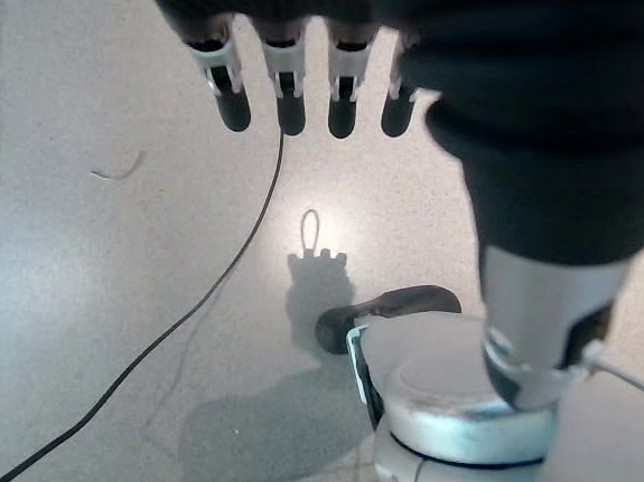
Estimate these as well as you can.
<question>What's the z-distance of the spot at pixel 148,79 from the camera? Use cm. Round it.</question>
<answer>54 cm</answer>
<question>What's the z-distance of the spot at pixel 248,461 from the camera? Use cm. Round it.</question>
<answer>44 cm</answer>
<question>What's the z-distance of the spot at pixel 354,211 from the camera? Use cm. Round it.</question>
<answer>50 cm</answer>
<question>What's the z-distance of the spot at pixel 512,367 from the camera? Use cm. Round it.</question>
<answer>9 cm</answer>
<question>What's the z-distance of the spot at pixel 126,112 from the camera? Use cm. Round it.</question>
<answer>53 cm</answer>
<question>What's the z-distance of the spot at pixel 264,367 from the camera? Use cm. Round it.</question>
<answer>46 cm</answer>
